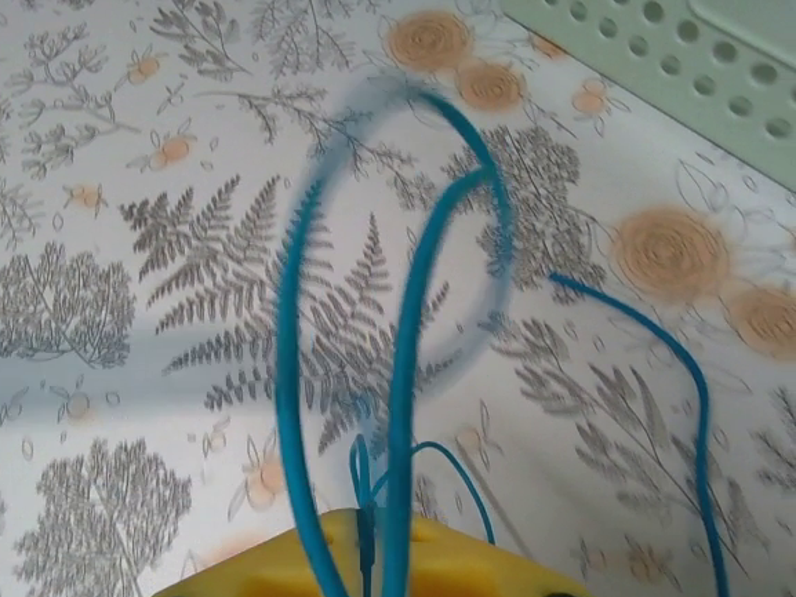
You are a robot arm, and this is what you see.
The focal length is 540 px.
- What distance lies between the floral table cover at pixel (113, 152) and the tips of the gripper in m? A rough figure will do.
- 0.23 meters.
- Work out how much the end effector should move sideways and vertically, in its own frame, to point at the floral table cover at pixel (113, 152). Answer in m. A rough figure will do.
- 0.11 meters to the left; 0.04 meters up.
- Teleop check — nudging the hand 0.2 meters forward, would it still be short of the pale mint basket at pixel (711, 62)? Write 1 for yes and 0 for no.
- 0
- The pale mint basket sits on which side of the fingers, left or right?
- Right.
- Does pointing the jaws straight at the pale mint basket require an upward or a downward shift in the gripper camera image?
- Up.
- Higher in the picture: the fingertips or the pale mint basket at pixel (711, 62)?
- The pale mint basket at pixel (711, 62).
